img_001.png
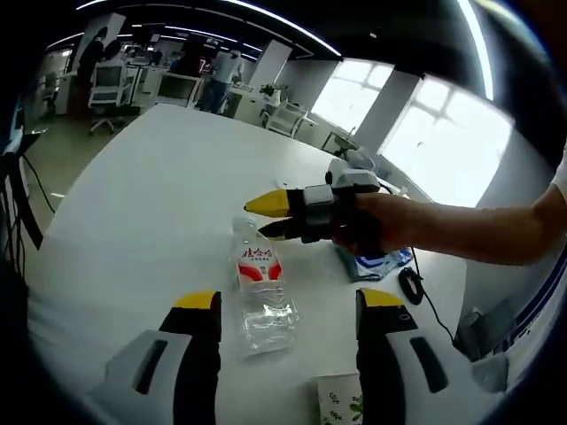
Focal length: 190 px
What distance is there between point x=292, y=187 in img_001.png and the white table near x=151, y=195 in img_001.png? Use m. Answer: Approx. 0.343 m
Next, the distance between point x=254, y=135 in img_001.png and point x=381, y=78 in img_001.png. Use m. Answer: Approx. 3.509 m
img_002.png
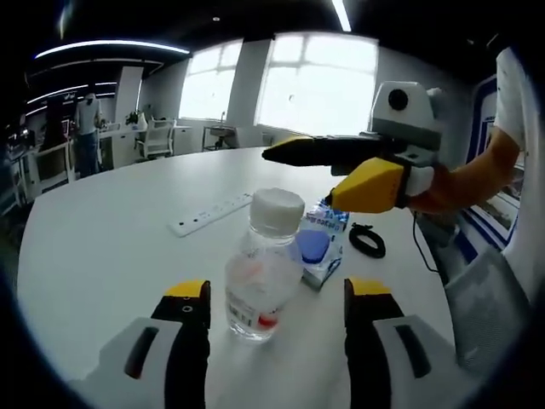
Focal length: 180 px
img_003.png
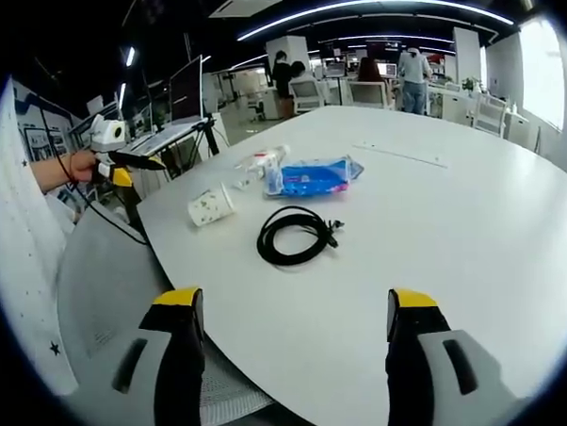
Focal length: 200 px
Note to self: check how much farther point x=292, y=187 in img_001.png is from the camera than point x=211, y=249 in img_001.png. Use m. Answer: Approx. 0.263 m
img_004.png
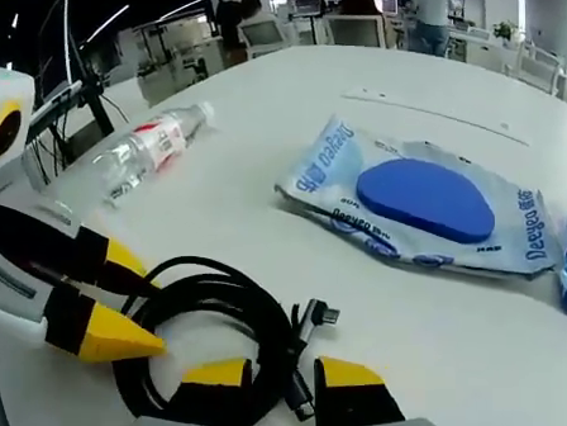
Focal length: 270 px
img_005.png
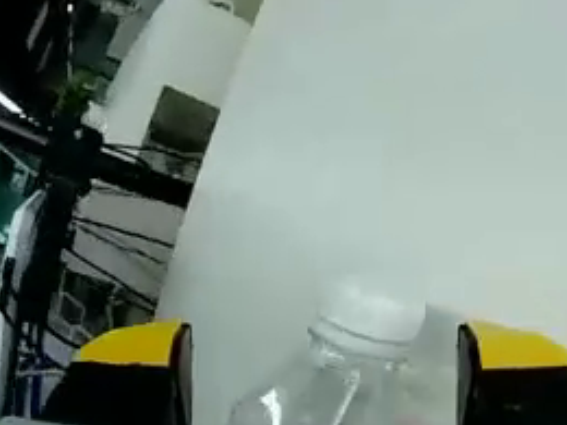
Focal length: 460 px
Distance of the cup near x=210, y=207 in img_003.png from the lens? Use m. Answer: Approx. 0.348 m
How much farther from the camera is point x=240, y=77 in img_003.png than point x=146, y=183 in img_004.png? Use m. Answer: 4.128 m
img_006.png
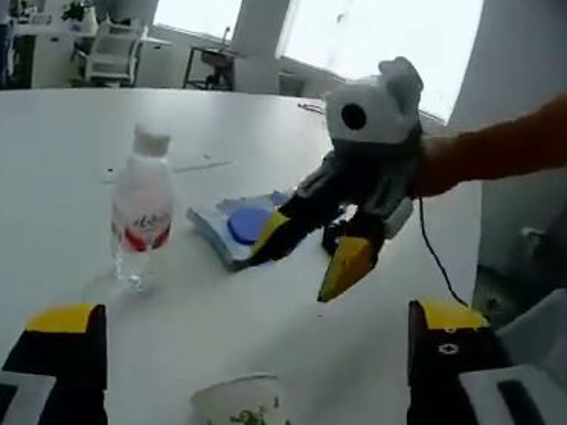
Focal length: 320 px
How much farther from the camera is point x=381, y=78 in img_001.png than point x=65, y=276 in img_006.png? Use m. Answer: 2.317 m
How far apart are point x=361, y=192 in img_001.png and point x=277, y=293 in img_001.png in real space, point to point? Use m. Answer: Approx. 0.168 m
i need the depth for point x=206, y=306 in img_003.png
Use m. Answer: Approx. 0.238 m
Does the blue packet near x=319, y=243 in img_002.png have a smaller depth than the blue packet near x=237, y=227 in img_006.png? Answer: Yes
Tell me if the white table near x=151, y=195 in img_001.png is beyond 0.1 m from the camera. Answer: Yes
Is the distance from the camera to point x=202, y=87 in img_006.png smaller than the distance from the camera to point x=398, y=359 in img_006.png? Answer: No
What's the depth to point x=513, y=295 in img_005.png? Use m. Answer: Approx. 0.125 m
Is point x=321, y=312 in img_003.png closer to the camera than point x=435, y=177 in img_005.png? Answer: No
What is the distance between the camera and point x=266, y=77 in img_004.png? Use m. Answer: Approx. 0.542 m
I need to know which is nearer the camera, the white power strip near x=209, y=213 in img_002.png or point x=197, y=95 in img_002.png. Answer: The white power strip near x=209, y=213 in img_002.png
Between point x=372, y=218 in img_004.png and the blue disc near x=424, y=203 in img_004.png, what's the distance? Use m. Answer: Approx. 0.041 m
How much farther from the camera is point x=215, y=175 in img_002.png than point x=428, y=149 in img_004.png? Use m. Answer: 0.426 m
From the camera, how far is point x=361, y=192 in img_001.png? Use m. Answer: Approx. 0.239 m
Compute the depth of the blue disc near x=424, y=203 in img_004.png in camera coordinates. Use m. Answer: Approx. 0.172 m
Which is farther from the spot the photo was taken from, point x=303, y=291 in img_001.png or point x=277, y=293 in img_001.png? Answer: Point x=303, y=291 in img_001.png
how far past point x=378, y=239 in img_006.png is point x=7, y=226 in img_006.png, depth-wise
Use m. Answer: Approx. 0.071 m
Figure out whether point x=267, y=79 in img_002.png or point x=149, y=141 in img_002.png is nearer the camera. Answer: Point x=149, y=141 in img_002.png
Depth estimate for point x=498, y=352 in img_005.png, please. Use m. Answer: Approx. 0.091 m
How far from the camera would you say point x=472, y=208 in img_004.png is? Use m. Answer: Approx. 0.161 m
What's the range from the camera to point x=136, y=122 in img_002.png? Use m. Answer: Approx. 2.155 m
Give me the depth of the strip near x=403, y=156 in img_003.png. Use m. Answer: Approx. 0.453 m
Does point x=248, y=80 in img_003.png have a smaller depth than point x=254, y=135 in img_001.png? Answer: No
